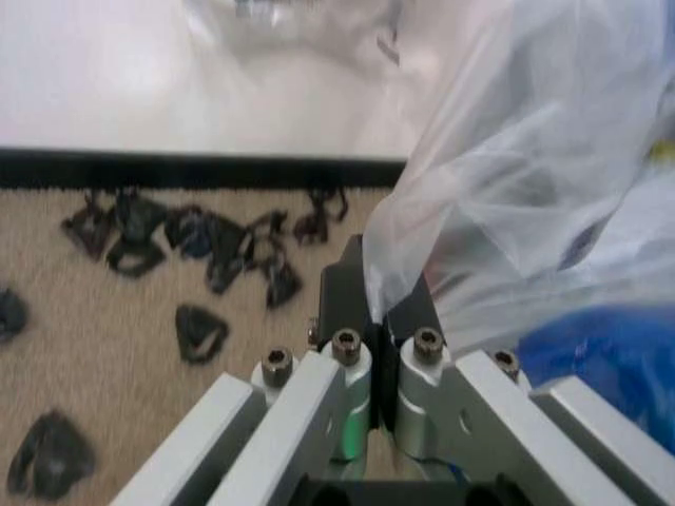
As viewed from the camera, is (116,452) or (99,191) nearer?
(116,452)

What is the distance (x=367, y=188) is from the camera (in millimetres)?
591

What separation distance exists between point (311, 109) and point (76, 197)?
0.327 meters

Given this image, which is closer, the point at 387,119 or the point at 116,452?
the point at 116,452

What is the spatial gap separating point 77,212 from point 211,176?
0.561ft

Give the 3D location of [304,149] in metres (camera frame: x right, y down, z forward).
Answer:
(-0.050, -0.121, 0.521)

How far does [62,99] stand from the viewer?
1.302 ft

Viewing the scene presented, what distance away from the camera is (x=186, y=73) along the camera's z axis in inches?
16.32

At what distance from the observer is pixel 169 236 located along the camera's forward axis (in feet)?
1.501

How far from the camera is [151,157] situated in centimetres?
46.6

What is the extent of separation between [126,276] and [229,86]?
0.218 metres

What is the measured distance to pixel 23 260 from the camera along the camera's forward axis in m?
0.394

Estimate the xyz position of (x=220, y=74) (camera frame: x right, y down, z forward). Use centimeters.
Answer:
(-14.5, -16.9, 42.5)

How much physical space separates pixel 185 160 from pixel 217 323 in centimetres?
18.6

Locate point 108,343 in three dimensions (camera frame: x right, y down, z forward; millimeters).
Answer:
(-253, 73, 375)

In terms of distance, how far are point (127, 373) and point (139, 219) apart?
165 mm

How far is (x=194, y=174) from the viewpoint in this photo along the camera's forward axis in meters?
0.493

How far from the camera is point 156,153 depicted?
466 millimetres

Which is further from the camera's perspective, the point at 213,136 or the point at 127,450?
the point at 213,136

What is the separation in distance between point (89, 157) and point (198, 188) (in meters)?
0.136

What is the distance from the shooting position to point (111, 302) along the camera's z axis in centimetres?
39.8
